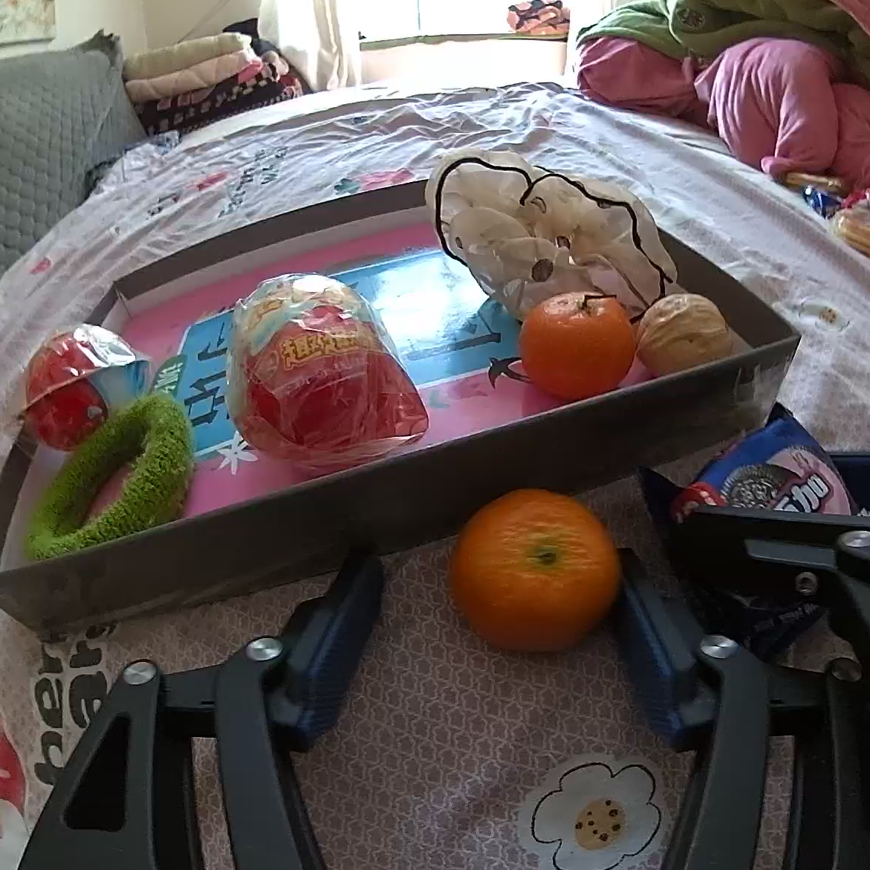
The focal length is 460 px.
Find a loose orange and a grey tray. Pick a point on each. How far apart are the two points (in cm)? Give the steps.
Loose orange: pixel (534, 568), depth ~ 9.1 cm
Grey tray: pixel (385, 501), depth ~ 10.2 cm
Gap across the image ~ 3.5 cm
Depth gap = 10.2 - 9.1 = 1.1 cm
Straight-line distance = sqrt(gap across the image**2 + depth gap**2) = sqrt(3.5**2 + 1.1**2) = 3.7 cm
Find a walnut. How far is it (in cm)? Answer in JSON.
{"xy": [684, 334], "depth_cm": 13.5}
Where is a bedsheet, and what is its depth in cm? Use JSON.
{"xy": [430, 732], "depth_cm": 9.0}
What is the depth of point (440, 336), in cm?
18.1
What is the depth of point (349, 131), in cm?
50.6
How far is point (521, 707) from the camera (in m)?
0.094
